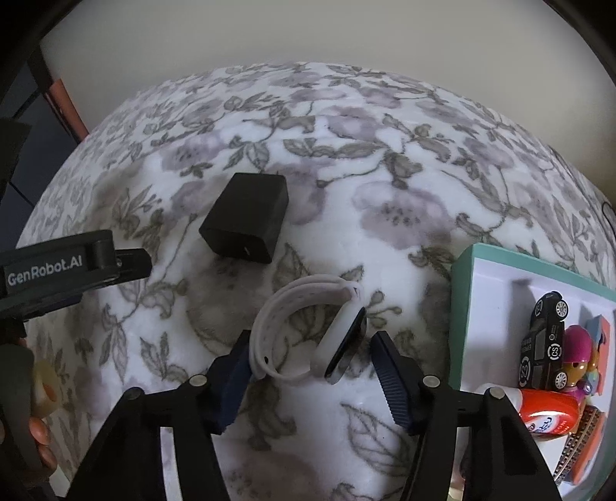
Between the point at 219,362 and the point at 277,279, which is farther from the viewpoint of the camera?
the point at 277,279

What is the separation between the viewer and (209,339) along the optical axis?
12.5 centimetres

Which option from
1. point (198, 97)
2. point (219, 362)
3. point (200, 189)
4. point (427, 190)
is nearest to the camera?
point (219, 362)

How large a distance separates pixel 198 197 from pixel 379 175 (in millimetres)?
146

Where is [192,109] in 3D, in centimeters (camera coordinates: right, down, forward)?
(-17.0, -21.2, 27.7)

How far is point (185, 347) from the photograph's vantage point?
0.123 m

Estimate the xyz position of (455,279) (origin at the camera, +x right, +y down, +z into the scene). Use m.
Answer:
(0.086, 0.015, 0.119)

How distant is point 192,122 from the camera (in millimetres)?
253

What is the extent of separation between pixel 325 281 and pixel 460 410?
0.087 meters

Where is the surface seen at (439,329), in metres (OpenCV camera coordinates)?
(0.076, 0.044, 0.117)

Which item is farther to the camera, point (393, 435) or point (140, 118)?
point (140, 118)

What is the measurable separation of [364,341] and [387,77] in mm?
361

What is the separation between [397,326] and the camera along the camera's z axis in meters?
0.120

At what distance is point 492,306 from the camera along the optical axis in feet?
0.377

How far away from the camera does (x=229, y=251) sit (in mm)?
143

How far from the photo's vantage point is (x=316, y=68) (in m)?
0.302

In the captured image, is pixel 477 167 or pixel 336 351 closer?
pixel 336 351

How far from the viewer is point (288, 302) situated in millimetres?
123

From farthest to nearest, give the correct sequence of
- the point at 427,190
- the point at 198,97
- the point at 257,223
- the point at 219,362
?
the point at 198,97 > the point at 427,190 > the point at 257,223 > the point at 219,362

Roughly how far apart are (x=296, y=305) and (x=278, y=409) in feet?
0.191

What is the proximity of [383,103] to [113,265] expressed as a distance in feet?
0.953

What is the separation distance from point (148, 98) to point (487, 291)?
666 millimetres

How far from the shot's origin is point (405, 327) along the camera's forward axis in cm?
12.0
